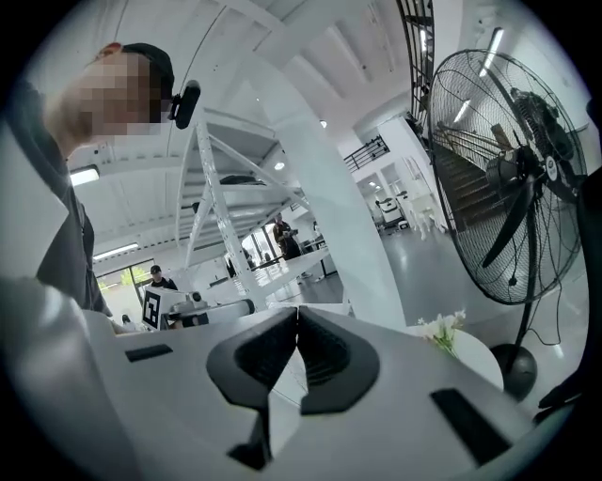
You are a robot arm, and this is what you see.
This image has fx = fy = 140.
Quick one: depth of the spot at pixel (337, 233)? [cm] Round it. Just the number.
68

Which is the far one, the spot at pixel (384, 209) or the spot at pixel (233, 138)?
spot at pixel (384, 209)

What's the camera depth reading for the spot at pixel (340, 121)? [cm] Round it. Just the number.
468

